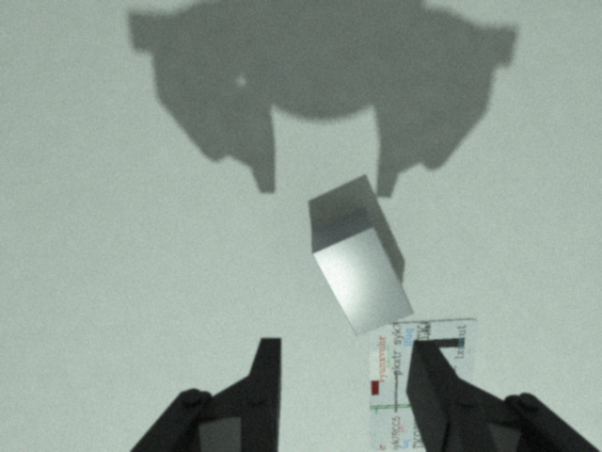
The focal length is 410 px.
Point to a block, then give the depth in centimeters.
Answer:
(359, 272), 16.5 centimeters

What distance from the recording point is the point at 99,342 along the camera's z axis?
21.0 centimetres

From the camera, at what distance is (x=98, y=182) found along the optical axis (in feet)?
0.584

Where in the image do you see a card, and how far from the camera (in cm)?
(394, 369), 21.2 cm

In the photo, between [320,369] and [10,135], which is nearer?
[10,135]

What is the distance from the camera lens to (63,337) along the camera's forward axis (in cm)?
20.9

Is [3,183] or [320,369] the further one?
[320,369]

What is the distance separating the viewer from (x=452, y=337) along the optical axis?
0.204 metres

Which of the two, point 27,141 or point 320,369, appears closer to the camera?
point 27,141

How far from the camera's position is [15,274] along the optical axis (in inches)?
7.71

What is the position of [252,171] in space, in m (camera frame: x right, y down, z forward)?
(-0.021, -0.023, 0.175)

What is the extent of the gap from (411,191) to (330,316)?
0.073 metres

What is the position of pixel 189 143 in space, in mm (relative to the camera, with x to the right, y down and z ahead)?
(-47, -35, 171)

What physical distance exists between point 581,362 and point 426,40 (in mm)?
180

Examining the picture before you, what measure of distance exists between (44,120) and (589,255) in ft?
0.811

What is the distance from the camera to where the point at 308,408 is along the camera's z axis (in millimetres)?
224

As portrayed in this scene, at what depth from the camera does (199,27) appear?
0.155 meters

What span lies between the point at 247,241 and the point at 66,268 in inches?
3.50

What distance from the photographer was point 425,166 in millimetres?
173
